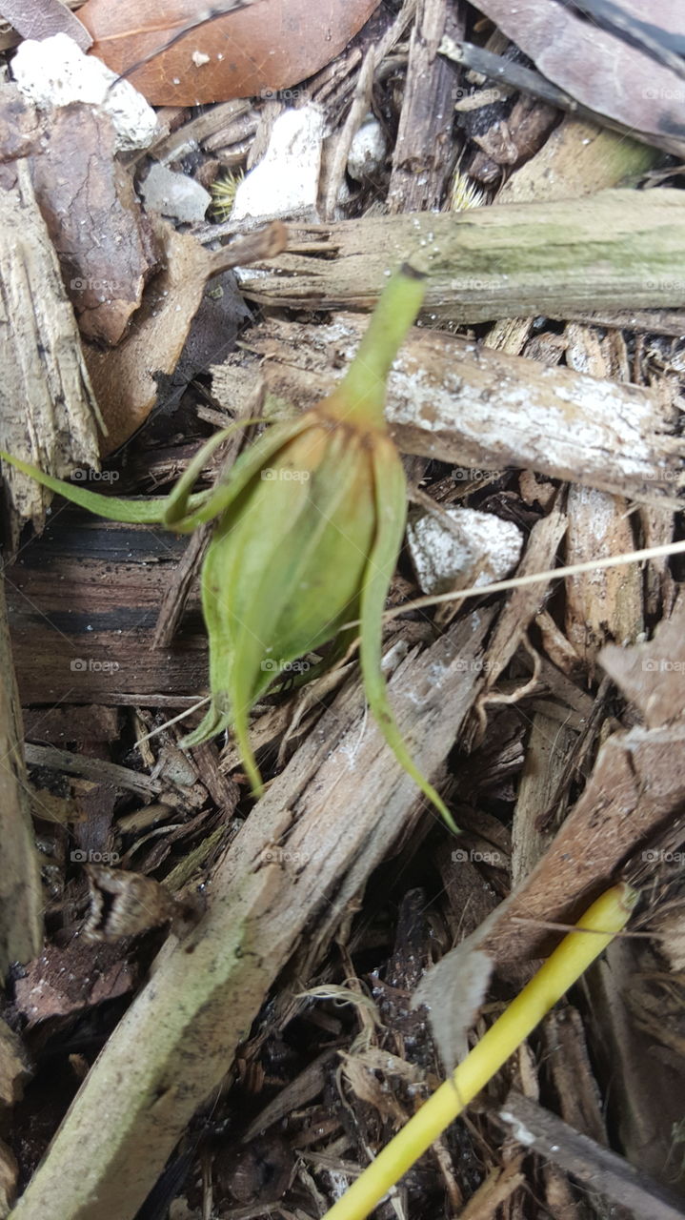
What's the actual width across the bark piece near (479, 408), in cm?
about 1.6cm
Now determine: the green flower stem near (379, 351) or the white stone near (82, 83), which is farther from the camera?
the white stone
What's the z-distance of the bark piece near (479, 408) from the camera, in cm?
about 13.7cm
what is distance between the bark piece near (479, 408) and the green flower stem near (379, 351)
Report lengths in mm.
about 27mm
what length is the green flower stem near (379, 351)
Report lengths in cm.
about 1.9cm
